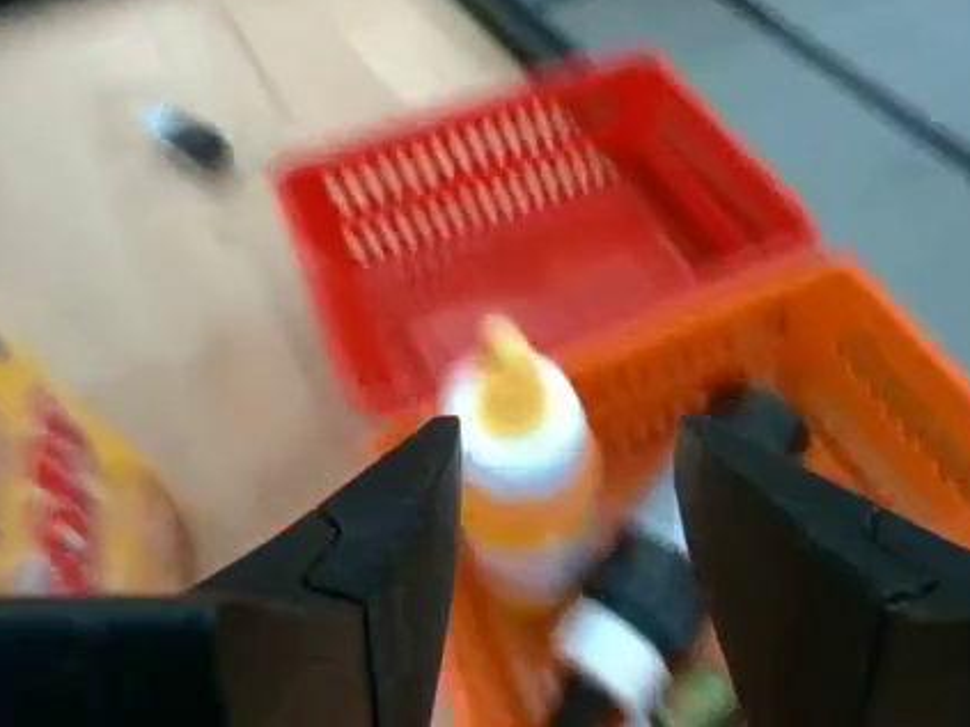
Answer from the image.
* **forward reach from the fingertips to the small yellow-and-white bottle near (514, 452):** 1.1 inches.
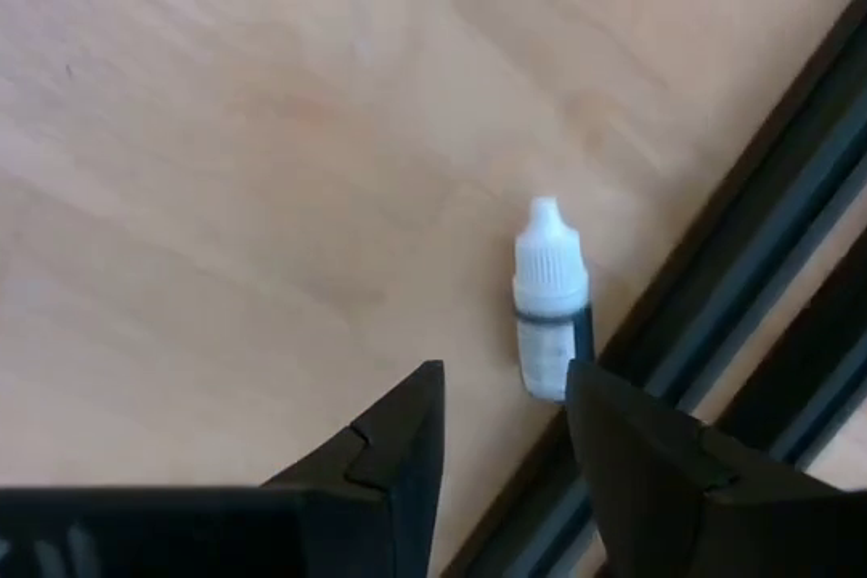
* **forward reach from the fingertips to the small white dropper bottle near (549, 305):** 0.8 inches.
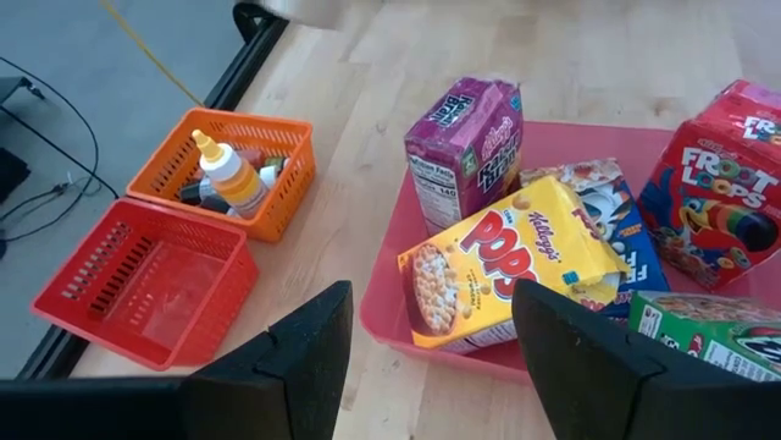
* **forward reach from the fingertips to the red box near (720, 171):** 4.4 inches.
